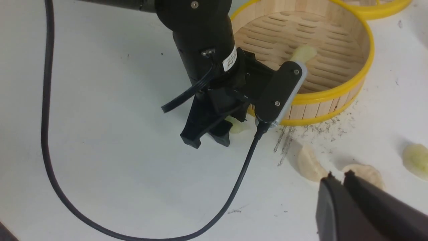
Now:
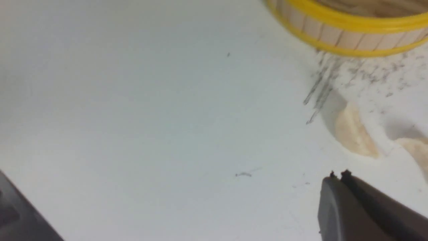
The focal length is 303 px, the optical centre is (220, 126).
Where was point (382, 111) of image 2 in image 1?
[330, 151]
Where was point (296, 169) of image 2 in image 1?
[275, 200]
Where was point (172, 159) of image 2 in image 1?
[174, 204]
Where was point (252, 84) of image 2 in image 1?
[233, 141]
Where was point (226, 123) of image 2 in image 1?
[216, 171]
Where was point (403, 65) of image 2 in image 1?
[339, 119]
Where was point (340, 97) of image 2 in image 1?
[299, 144]
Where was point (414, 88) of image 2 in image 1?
[349, 134]
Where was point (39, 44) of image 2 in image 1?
[61, 128]
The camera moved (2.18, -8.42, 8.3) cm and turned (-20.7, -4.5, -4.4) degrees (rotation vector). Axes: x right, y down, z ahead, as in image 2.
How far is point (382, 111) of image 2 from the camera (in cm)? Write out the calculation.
Same point in image 1: (330, 151)
Lens distortion: small
Corrected for the turn = (330, 151) rotated by (20.7, 4.5, 4.4) degrees = (364, 48)
Parallax in y = 48 − 111 = -63 px
Pixels from centre = 48 − 126 = -78 px
Depth = (focal length × move down − pixels from centre × move ahead) ÷ parallax = (303 × (-8.42) − (-78) × 8.3) ÷ (-63) = (-2551.26 − (-647.4)) ÷ (-63) = -1903.86 ÷ (-63) = 30.2 cm
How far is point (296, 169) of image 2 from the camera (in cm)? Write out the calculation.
Same point in image 1: (275, 200)
Lens distortion: small
Corrected for the turn = (275, 200) rotated by (20.7, 4.5, 4.4) degrees = (297, 94)
Parallax in y = 94 − 169 = -75 px
Pixels from centre = 94 − 126 = -32 px
Depth = (focal length × move down − pixels from centre × move ahead) ÷ parallax = (303 × (-8.42) − (-32) × 8.3) ÷ (-75) = (-2551.26 − (-265.6)) ÷ (-75) = -2285.66 ÷ (-75) = 30.5 cm
